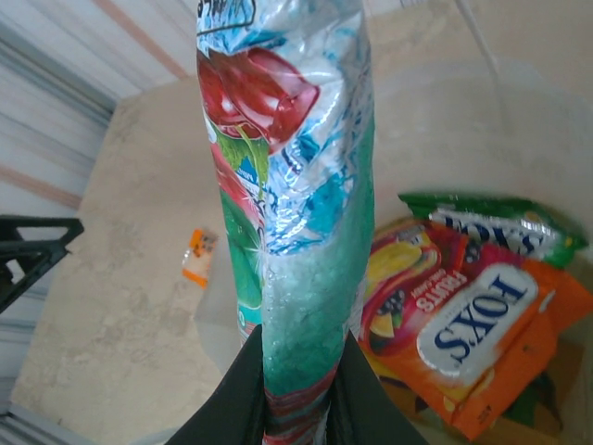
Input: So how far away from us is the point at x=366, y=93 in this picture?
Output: 6.4 cm.
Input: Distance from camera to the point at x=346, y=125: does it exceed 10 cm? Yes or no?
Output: No.
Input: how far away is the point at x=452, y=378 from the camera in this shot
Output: 20.1 cm.
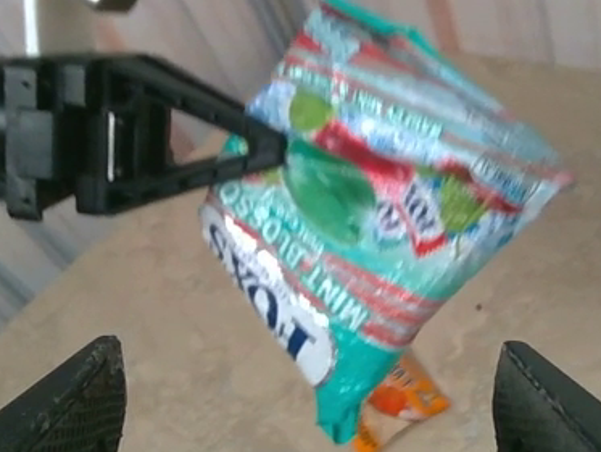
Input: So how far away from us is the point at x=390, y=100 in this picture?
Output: 22.9 cm.
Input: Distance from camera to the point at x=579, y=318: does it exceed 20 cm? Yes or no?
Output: Yes.
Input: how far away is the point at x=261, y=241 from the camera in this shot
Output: 27.2 cm.
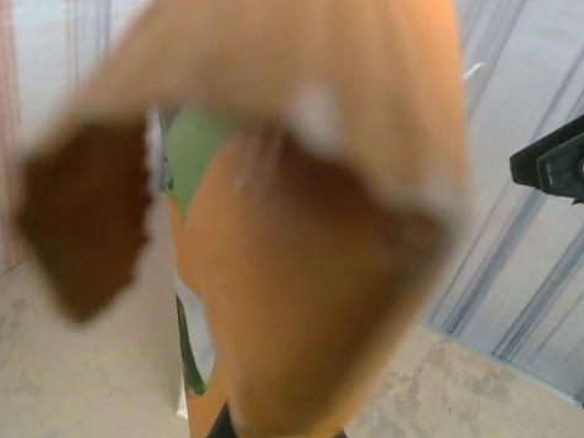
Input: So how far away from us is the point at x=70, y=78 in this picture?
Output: 50.6 cm.
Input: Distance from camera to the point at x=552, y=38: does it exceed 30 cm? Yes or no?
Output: Yes.
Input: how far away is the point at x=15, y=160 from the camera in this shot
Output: 48.7 cm.
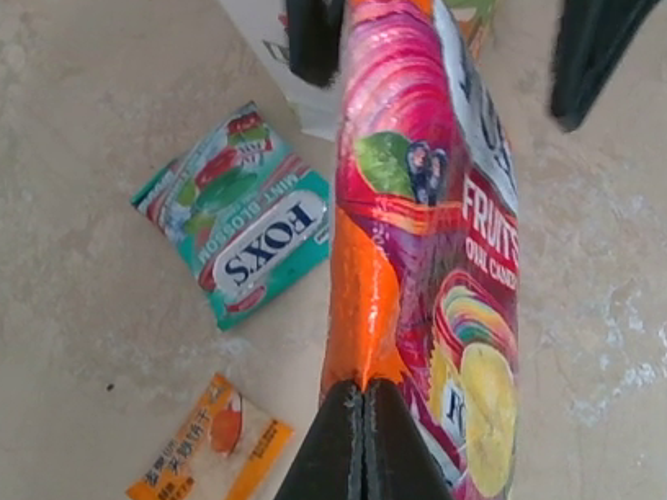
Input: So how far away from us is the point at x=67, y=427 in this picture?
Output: 50.2 cm.
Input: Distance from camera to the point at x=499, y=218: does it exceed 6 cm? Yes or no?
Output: Yes.
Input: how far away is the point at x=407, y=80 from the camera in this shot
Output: 11.1 cm.
